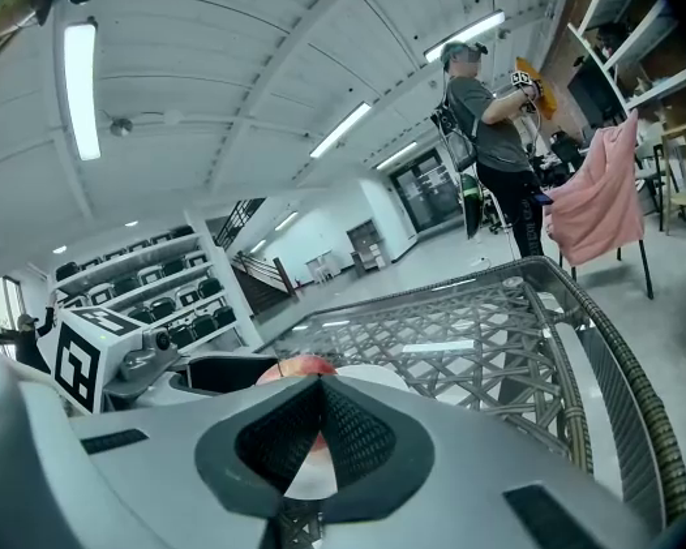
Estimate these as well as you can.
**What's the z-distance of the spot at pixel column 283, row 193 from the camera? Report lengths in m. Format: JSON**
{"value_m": 3.966}

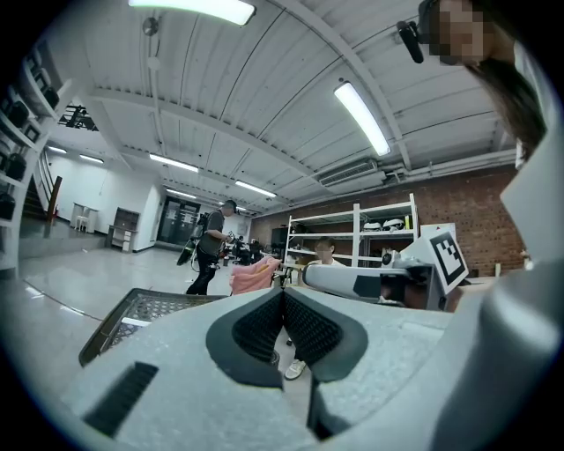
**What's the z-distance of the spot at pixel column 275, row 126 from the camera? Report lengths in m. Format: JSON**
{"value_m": 1.943}

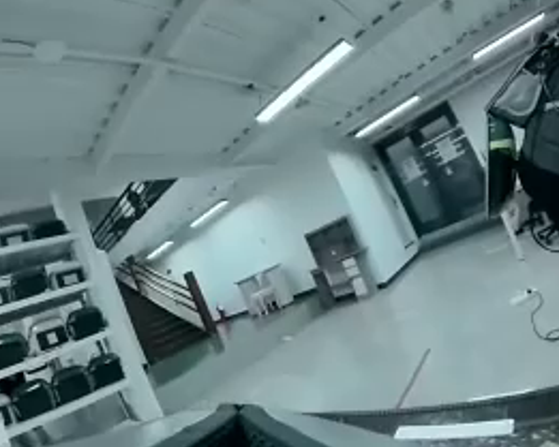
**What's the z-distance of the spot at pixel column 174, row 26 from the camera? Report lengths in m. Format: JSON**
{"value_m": 2.076}

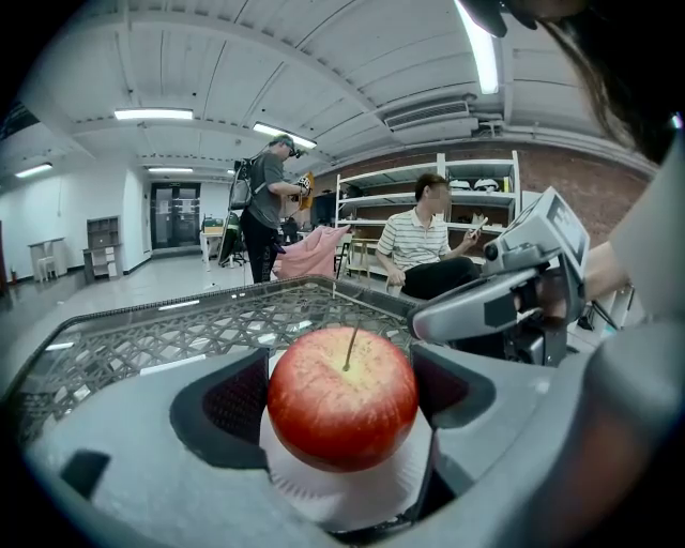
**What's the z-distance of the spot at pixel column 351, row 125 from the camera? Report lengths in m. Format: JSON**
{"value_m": 2.498}

